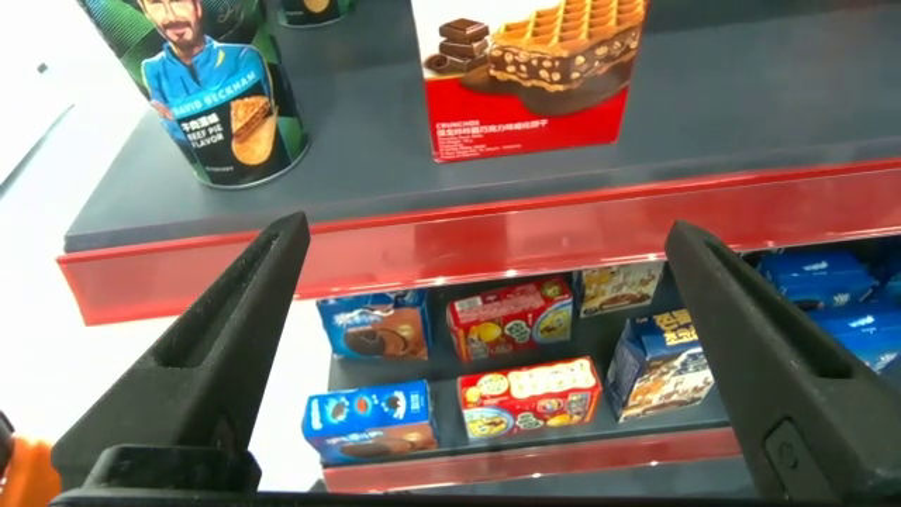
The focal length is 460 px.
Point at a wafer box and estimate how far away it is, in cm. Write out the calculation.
Location: (527, 58)
Edge pixels: (425, 80), (629, 80)
Size in the image = 629 - 425 = 204 px
Real size: about 9.3 cm
Depth = focal length * real size / size in the image = 460 * 9.3 / 204 = 21.0 cm
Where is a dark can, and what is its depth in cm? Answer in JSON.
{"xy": [192, 47], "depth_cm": 18.8}
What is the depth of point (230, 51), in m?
0.20
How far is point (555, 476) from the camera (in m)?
0.52
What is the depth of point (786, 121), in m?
0.24
